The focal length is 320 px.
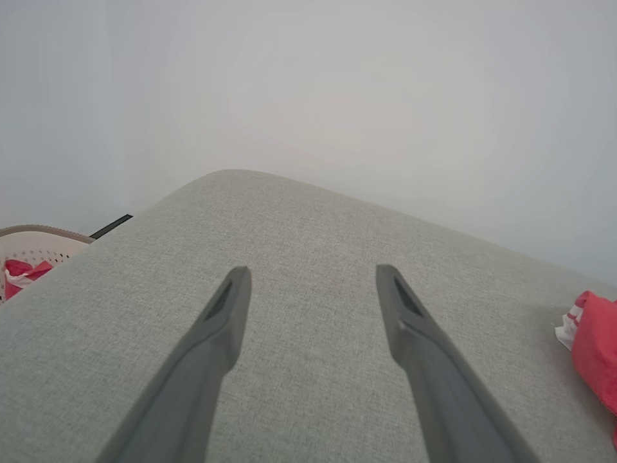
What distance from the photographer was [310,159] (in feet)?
2.073

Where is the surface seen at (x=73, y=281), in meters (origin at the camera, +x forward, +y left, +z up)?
(0.261, 0.194, -0.041)

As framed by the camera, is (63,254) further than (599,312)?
Yes

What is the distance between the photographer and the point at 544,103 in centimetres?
47.4

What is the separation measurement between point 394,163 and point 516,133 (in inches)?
8.09

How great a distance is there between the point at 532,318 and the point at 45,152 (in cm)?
81.0

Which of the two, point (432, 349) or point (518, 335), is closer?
point (432, 349)

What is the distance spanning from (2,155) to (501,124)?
83.9 centimetres

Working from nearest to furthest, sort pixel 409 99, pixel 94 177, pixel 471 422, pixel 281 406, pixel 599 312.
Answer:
pixel 471 422 < pixel 281 406 < pixel 599 312 < pixel 409 99 < pixel 94 177

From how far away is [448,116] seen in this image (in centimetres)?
52.1

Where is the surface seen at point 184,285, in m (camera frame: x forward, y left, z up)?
(0.272, 0.106, -0.046)

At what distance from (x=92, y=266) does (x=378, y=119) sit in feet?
1.562

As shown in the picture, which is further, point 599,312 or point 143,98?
point 143,98

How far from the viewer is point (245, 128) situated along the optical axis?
0.636 m

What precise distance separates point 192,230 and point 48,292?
0.422ft

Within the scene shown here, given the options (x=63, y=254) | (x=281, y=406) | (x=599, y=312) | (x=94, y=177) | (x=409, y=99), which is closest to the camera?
(x=281, y=406)

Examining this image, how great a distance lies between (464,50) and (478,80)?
0.052 m

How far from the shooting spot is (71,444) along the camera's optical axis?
17.8 centimetres

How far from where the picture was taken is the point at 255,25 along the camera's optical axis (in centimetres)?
52.7

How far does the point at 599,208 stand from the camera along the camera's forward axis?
0.533 meters

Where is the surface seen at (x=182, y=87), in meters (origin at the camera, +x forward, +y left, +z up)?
(0.626, 0.252, 0.287)

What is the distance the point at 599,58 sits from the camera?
424mm

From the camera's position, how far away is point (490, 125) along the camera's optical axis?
1.679 ft
